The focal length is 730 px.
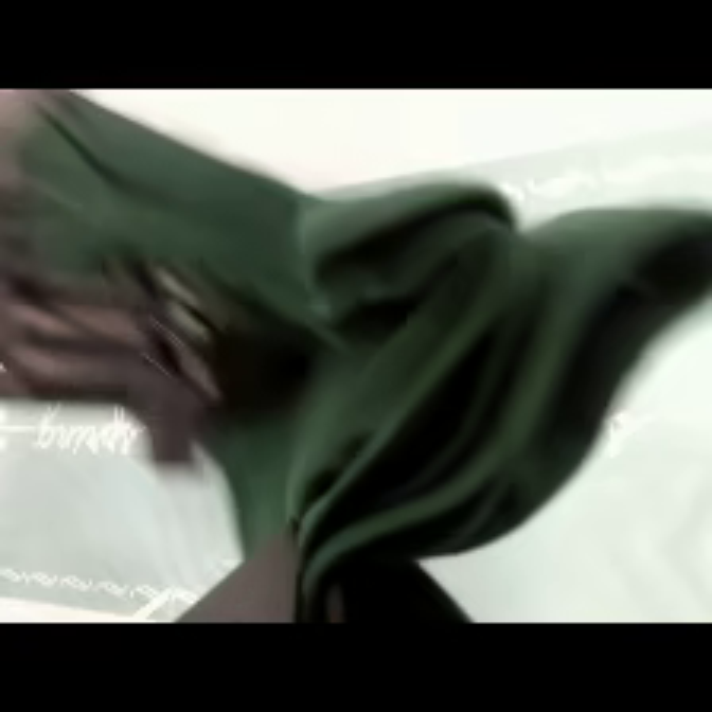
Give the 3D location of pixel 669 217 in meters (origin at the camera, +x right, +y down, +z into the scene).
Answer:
(0.172, -0.085, 0.349)

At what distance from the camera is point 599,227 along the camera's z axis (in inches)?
14.33

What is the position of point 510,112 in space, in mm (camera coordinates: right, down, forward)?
(104, -147, 378)

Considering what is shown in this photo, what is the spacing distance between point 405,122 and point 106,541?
312mm

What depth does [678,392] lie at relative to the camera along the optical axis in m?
0.35

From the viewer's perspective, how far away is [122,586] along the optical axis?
46.6 centimetres

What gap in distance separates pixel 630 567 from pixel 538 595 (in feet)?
0.16

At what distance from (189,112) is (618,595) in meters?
0.38

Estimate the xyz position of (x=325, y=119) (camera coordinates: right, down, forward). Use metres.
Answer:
(0.010, -0.162, 0.427)

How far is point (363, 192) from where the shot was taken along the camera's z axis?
0.41 m

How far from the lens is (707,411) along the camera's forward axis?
34.3 centimetres

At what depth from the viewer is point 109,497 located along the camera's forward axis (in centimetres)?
46.4

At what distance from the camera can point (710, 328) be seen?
1.127 feet

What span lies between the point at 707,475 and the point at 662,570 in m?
0.05

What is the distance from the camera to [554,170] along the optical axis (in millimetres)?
369

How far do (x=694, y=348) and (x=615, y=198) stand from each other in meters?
0.08

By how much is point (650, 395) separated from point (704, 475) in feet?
0.14

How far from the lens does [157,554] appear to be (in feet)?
1.50
